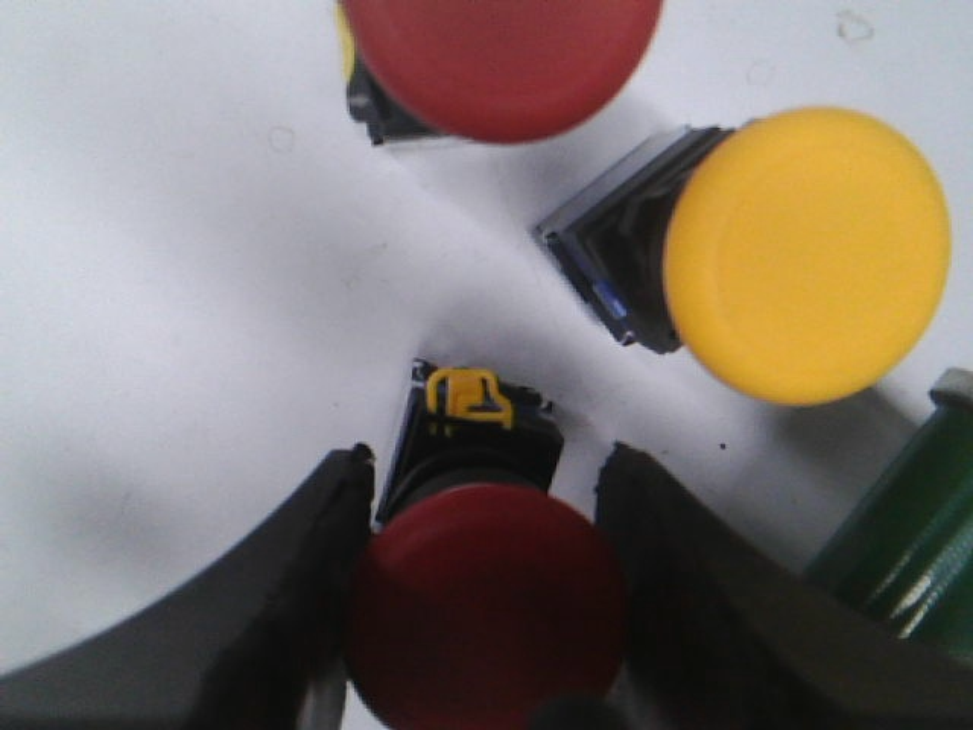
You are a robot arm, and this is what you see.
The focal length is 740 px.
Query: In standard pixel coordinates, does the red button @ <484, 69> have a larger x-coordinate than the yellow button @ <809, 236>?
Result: No.
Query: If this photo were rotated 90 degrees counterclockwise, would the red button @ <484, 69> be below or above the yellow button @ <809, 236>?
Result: Below.
